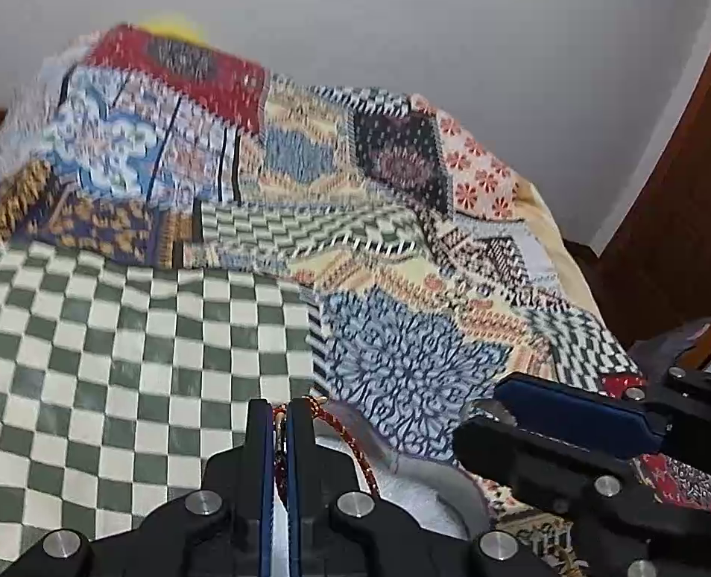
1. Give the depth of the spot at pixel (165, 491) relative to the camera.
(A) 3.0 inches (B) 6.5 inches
B
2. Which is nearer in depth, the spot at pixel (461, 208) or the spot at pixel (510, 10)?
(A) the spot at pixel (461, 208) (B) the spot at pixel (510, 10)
A
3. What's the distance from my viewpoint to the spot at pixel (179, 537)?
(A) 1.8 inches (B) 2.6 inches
B
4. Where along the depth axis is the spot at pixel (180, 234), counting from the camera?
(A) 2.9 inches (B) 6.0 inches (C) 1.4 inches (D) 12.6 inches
D
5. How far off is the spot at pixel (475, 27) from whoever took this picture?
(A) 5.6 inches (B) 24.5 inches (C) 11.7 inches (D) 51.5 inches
D
